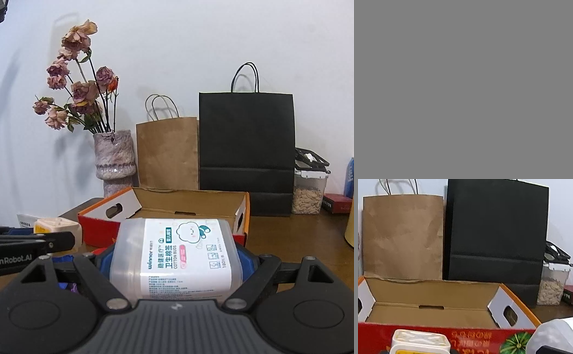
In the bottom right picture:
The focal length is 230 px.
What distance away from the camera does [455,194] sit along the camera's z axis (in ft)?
1.736

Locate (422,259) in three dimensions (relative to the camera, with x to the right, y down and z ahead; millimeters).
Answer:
(-105, -19, 569)

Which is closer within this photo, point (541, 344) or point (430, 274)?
point (541, 344)

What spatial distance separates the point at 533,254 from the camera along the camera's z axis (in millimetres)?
596

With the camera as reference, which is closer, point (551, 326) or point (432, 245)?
point (551, 326)

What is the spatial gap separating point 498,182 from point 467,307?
31.5cm

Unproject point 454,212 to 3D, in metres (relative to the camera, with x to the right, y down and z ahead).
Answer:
(-0.022, -0.126, 0.534)

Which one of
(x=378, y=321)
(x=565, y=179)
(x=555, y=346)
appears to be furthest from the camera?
(x=565, y=179)

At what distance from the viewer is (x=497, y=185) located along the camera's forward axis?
548mm

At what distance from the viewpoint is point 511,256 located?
23.05 inches

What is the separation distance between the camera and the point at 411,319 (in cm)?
47.3

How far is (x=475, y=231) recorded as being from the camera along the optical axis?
0.554 m

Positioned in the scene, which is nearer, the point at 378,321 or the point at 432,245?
the point at 378,321

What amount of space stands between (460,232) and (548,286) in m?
0.301

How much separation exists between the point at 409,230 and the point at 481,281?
218 mm

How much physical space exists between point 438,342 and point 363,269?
1.774 feet

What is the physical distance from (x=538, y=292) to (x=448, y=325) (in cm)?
30.3

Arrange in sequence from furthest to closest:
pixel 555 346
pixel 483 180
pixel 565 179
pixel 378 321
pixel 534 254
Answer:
pixel 565 179 > pixel 534 254 > pixel 483 180 > pixel 378 321 > pixel 555 346

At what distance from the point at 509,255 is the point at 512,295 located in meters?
0.133

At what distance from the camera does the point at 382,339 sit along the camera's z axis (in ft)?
0.987

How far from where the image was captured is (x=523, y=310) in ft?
1.385

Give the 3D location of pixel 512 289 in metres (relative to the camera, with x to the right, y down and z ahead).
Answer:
(0.124, 0.056, 0.602)

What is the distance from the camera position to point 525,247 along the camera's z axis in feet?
1.928
